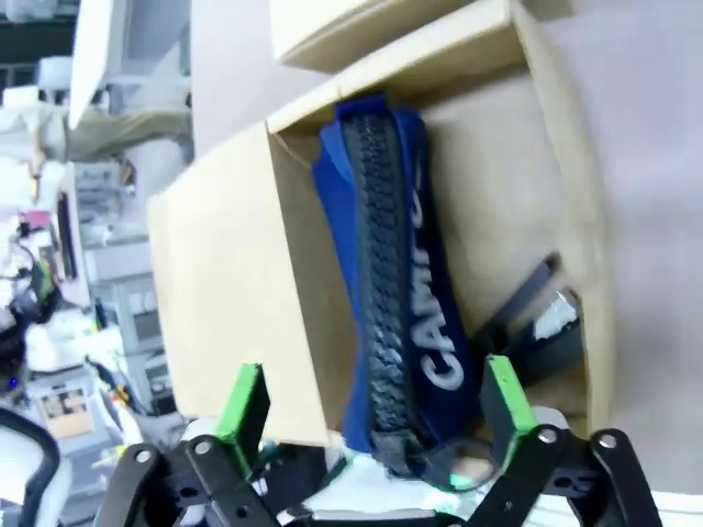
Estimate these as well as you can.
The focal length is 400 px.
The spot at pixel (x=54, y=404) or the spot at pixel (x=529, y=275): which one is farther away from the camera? The farther one is the spot at pixel (x=54, y=404).
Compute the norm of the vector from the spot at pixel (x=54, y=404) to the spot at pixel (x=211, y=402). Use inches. Straight line: 97.7 inches.
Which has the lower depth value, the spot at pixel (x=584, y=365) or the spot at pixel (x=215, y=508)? The spot at pixel (x=215, y=508) sits closer.
